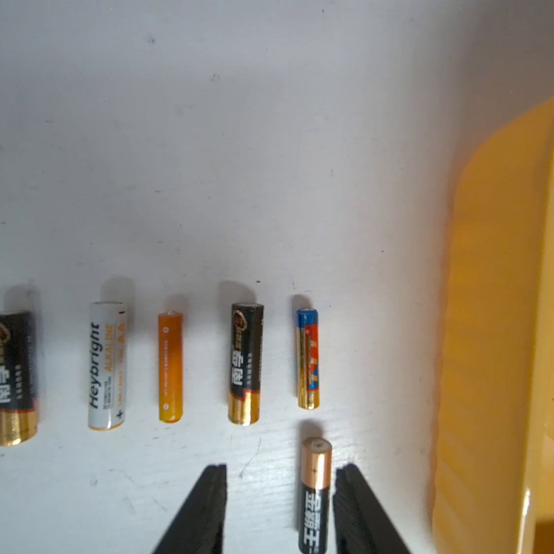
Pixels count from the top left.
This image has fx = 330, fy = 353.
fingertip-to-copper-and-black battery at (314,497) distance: 6.8 cm
